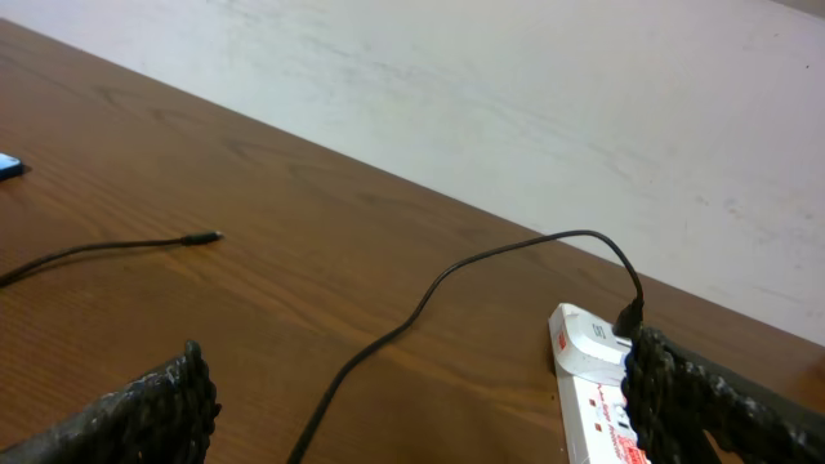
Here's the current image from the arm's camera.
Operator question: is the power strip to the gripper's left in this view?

nope

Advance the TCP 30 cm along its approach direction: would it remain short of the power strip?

nope

